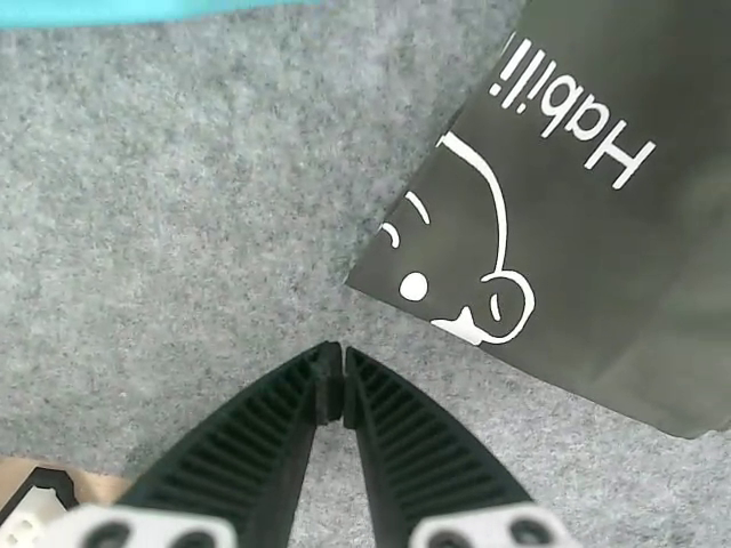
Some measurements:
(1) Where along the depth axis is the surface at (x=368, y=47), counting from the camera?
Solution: roughly 177 mm
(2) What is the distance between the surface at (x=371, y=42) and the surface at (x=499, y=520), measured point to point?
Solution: roughly 155 mm
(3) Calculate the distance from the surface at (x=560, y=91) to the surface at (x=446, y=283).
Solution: roughly 75 mm
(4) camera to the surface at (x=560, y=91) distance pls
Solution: roughly 166 mm
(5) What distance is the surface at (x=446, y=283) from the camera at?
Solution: roughly 192 mm
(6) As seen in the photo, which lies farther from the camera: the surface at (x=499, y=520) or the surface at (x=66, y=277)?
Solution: the surface at (x=66, y=277)
